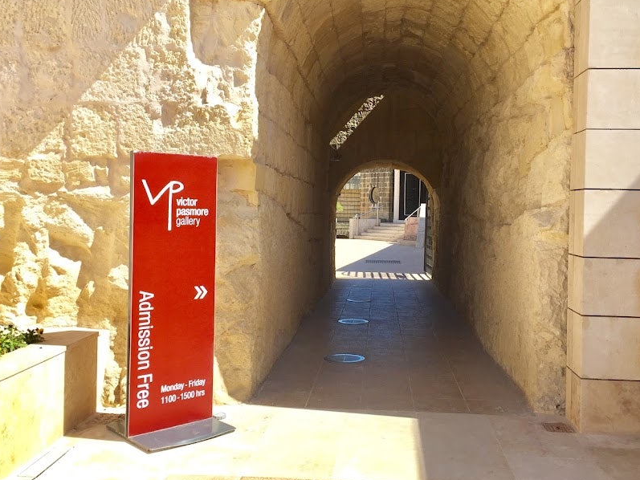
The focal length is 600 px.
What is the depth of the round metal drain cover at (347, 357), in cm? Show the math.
Edges: (324, 358), (365, 358)
Physical span ≈ 36.0 cm
Span in the image = 365 − 324 = 41 px
Depth = focal length × physical span / span in the image = 600 × 36.0 / 41 = 526.8 cm
